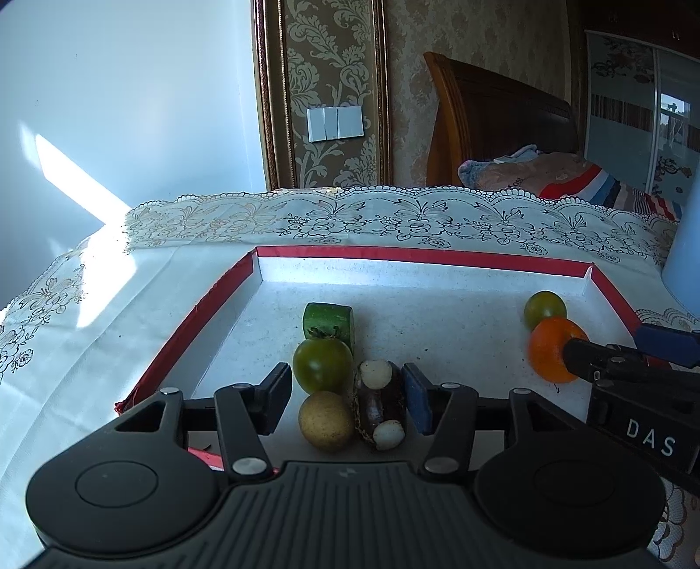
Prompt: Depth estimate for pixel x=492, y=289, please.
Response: 10.3 inches

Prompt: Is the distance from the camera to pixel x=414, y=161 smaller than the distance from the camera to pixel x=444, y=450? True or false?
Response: false

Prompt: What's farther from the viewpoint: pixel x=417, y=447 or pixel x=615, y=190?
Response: pixel x=615, y=190

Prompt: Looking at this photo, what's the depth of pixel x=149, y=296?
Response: 11.1 inches

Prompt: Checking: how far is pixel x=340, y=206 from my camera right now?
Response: 18.1 inches

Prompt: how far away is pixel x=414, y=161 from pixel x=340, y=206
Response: 29.4 inches

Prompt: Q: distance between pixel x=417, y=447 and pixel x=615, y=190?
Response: 77.3 inches

